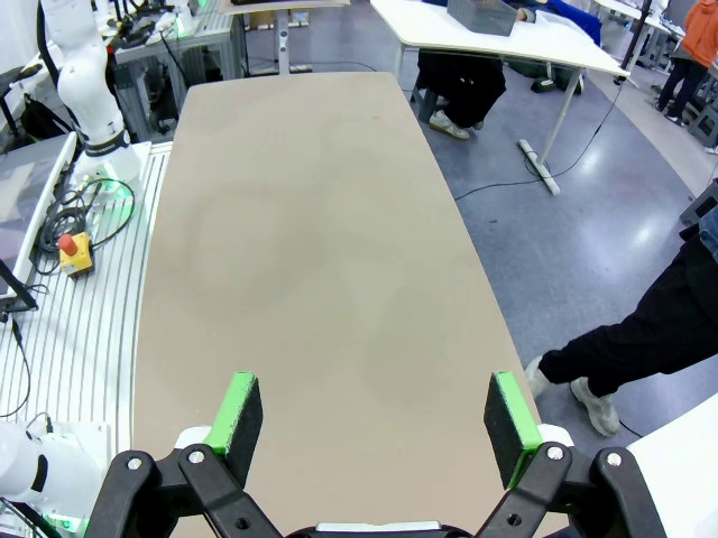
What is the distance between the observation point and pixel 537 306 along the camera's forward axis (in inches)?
68.40

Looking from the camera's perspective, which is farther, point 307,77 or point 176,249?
point 307,77

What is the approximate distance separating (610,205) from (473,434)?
2.279m

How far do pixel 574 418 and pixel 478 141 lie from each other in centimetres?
177.0

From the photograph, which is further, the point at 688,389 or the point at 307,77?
the point at 688,389

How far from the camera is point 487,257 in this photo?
1885 millimetres

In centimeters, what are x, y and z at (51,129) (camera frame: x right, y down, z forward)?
(-175.6, -84.2, 171.0)

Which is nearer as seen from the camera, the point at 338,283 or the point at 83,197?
the point at 338,283

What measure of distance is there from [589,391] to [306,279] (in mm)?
1291

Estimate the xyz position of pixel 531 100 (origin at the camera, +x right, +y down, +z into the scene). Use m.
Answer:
(1.366, -1.431, 2.864)

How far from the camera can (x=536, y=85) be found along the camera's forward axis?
2.942m

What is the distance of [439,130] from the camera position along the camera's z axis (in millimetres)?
2441

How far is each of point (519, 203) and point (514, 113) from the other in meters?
1.017

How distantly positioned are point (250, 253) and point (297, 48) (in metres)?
3.091

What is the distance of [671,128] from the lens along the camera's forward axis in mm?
3034

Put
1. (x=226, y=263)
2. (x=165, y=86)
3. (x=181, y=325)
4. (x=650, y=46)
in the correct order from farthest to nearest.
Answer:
(x=650, y=46) > (x=165, y=86) > (x=226, y=263) > (x=181, y=325)

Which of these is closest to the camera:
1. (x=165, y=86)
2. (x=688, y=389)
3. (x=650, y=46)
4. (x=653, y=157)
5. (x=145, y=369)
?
(x=145, y=369)

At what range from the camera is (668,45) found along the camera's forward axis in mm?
3644

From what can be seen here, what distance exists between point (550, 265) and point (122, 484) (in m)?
2.070

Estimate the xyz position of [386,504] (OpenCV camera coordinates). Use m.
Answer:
(0.033, 0.298, 0.476)

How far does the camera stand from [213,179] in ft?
2.602

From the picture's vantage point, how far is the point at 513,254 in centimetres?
190.1

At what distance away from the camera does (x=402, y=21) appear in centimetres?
141.7
